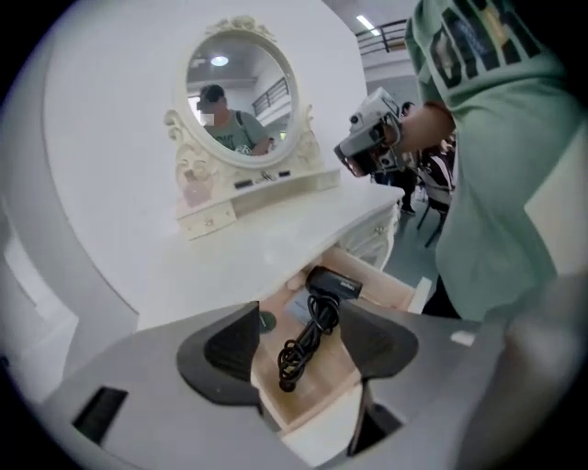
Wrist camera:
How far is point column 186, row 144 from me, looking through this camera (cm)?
34.0 centimeters.

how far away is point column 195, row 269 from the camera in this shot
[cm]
26.4 centimeters.

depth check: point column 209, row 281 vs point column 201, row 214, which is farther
Point column 201, row 214.

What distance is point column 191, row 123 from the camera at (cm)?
32.6 centimeters.

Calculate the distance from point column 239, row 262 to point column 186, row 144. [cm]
43.7 centimeters.

